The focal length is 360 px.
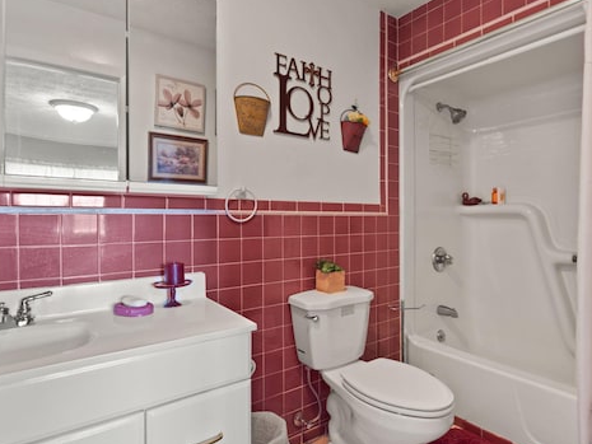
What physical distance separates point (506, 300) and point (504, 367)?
0.75 metres

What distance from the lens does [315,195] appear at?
1.82 m

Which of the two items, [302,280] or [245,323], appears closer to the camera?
[245,323]

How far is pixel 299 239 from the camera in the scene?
1746mm

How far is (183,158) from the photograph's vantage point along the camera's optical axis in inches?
56.0

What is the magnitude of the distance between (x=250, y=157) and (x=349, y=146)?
591 millimetres

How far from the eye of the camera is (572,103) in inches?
78.2

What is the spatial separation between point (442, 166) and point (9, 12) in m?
2.22

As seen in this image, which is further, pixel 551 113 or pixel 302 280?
pixel 551 113

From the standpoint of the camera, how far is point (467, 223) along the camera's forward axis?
8.06 feet

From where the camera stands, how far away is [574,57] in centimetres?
177

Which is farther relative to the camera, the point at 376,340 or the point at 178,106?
the point at 376,340

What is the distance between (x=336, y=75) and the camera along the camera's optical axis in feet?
6.23

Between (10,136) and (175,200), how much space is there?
1.67 ft

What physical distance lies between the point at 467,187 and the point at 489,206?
293 millimetres

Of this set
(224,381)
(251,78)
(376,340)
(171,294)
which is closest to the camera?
(224,381)

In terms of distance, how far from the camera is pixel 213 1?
4.89 feet

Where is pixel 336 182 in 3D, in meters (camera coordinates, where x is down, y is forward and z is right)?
(-0.21, 1.90, 0.22)

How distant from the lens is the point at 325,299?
1603 millimetres

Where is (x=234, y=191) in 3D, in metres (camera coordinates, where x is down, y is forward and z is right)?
(-0.13, 1.56, -0.26)

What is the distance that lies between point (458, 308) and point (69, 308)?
221 centimetres

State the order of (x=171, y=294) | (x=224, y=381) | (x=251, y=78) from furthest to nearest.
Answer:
(x=251, y=78) → (x=171, y=294) → (x=224, y=381)

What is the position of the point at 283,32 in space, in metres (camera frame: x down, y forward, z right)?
(-0.91, 1.72, -0.05)
